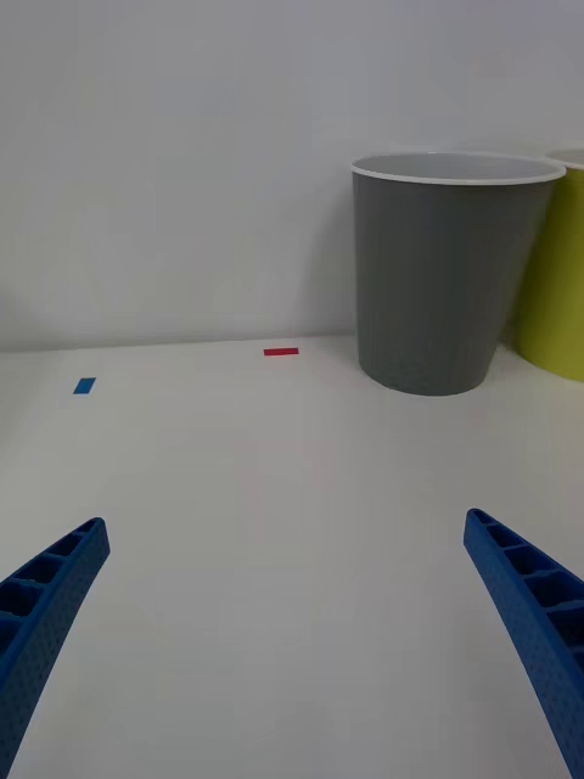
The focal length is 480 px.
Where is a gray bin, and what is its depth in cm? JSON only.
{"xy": [444, 281], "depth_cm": 46.0}
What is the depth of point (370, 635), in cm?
29.3
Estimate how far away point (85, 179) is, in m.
0.55
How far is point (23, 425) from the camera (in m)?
0.51
